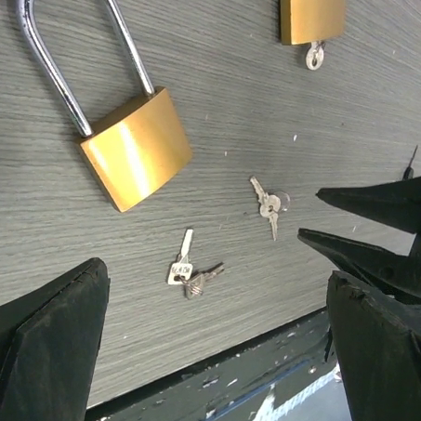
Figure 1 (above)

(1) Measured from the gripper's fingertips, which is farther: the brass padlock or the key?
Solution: brass padlock
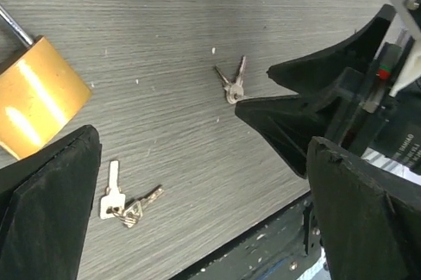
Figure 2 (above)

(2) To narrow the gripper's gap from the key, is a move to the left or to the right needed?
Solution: left
